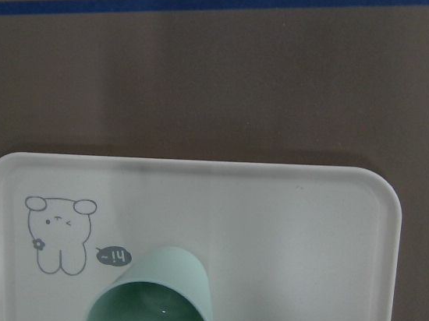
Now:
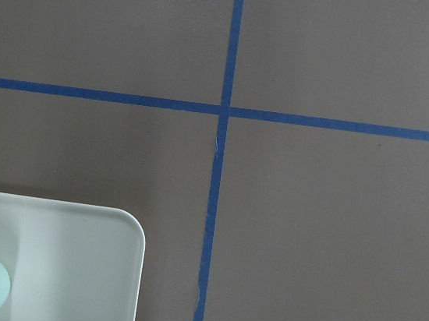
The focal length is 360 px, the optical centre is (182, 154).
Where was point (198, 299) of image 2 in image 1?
out of view
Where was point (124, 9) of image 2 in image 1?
out of view
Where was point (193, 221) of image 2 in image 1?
out of view
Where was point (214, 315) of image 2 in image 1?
out of view
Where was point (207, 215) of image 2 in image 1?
out of view
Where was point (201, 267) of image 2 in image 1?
out of view
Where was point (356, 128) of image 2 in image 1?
out of view
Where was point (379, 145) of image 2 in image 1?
out of view
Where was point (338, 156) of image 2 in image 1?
out of view
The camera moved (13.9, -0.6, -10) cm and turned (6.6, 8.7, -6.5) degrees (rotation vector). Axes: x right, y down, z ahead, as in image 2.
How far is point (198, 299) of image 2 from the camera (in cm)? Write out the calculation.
Match in image 1: out of view, so can't triangulate
Depth ≈ 37.0 cm
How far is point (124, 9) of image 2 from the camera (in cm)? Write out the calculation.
Match in image 1: out of view, so can't triangulate
Depth ≈ 38.5 cm
